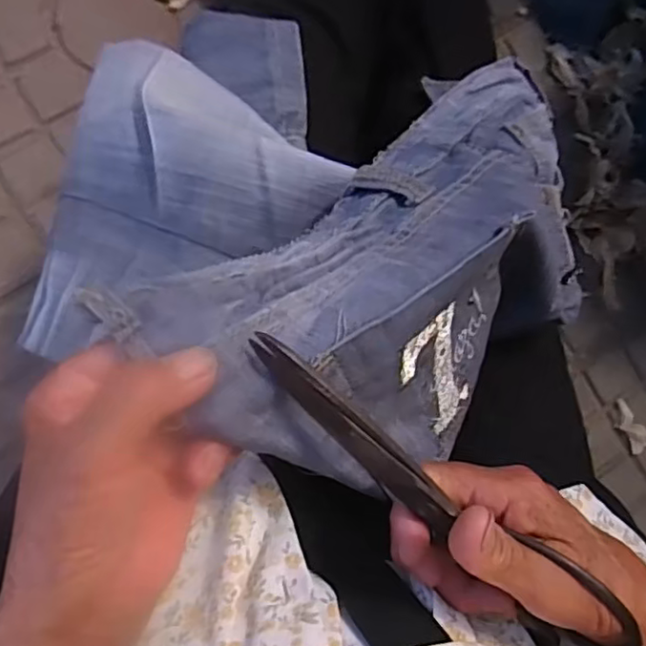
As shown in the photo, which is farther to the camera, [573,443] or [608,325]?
[608,325]

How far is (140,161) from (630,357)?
0.475m

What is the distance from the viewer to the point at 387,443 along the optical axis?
24.5 centimetres

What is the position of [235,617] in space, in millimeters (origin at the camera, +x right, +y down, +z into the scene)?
(-37, 128, 268)

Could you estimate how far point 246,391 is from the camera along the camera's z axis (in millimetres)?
250

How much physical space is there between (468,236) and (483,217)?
0.016 m

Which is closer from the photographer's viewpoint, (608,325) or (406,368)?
(406,368)

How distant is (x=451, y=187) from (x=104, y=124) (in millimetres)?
188

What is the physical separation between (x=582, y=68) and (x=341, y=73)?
286mm

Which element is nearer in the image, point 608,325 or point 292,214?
point 292,214

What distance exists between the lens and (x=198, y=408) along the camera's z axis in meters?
0.247

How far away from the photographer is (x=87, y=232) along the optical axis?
37.7 centimetres

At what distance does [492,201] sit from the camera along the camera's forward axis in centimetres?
30.4

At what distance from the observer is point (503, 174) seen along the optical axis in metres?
0.320

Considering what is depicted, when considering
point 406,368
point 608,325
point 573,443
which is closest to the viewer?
point 406,368

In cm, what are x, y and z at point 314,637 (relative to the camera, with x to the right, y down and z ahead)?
(-0.3, 13.2, 25.4)

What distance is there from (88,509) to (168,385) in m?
0.048

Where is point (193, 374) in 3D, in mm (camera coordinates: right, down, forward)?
(-43, 20, 234)

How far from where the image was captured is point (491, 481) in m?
0.254

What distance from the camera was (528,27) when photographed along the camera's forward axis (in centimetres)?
64.8

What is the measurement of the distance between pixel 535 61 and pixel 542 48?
1.4 centimetres

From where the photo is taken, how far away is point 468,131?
1.174 ft

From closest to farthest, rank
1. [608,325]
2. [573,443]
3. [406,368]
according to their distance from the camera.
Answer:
[406,368], [573,443], [608,325]
